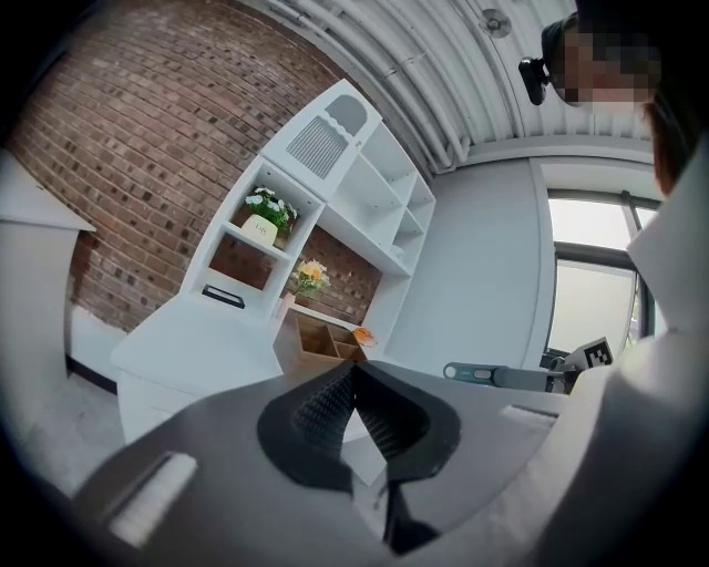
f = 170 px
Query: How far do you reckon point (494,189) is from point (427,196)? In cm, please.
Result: 74.3 cm
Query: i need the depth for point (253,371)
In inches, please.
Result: 10.3 in
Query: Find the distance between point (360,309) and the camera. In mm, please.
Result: 1246 mm
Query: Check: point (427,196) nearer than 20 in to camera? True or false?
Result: false
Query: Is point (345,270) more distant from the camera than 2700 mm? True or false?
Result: false
